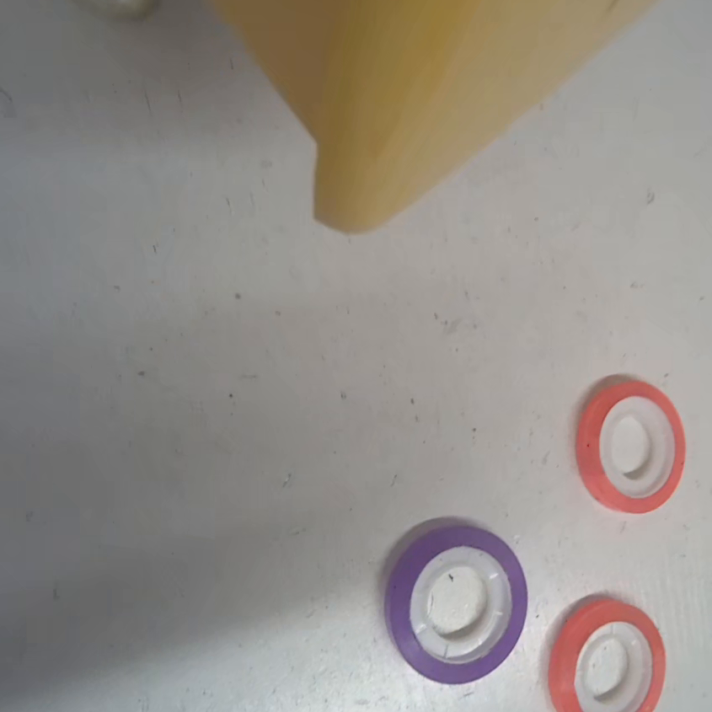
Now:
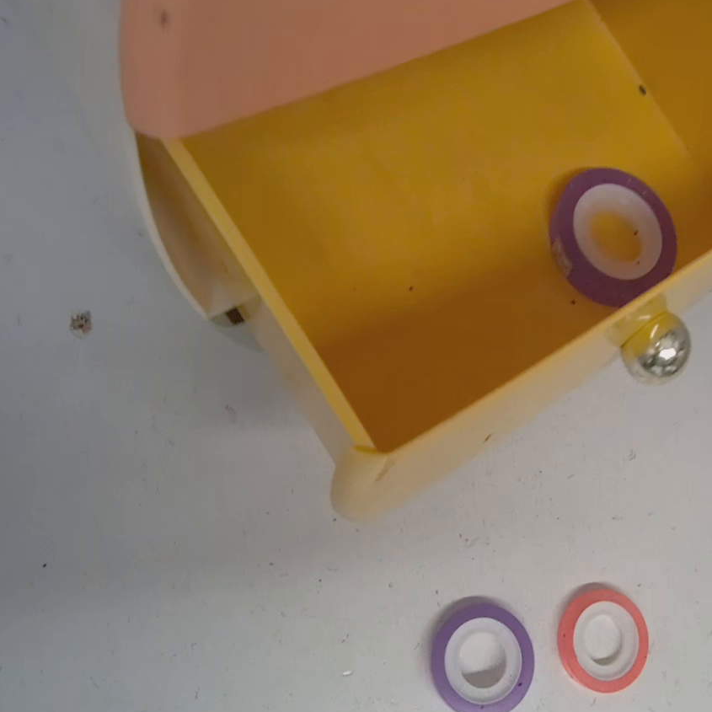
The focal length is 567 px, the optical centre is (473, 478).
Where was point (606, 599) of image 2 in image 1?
[633, 394]
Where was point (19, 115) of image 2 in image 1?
out of view
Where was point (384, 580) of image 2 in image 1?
[334, 392]
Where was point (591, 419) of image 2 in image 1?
[599, 142]
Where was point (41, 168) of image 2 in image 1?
out of view
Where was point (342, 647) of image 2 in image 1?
[284, 496]
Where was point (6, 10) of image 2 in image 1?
out of view
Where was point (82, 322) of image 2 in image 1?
out of view
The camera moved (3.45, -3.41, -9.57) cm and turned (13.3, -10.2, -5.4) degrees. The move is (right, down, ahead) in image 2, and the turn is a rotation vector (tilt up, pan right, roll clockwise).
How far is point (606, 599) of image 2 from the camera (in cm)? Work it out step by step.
Match in image 1: (633, 394)
Lens distortion: small, but non-square pixels can throw off triangulation
Estimated depth: about 31.8 cm
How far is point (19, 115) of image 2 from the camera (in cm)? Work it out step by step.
Match in image 1: out of view, so can't triangulate
Estimated depth: about 27.8 cm
